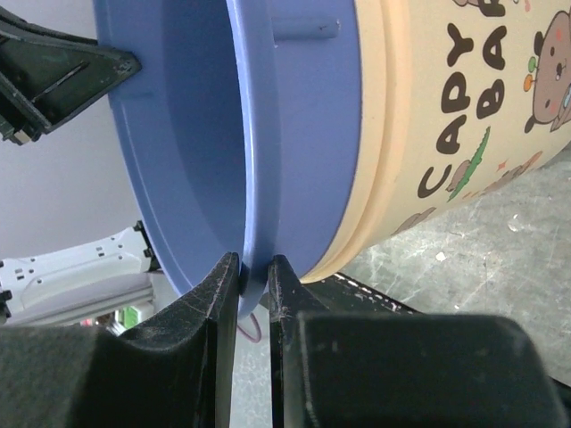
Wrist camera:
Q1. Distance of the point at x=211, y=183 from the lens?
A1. Its depth is about 29.9cm.

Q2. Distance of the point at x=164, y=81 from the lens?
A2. Its depth is about 29.6cm.

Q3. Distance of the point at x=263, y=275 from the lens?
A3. Its depth is about 14.3cm.

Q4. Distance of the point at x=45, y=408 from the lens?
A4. Its depth is about 2.9cm.

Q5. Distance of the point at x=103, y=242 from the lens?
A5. Its depth is about 59.2cm.

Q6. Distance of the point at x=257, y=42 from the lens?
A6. Its depth is about 11.3cm.

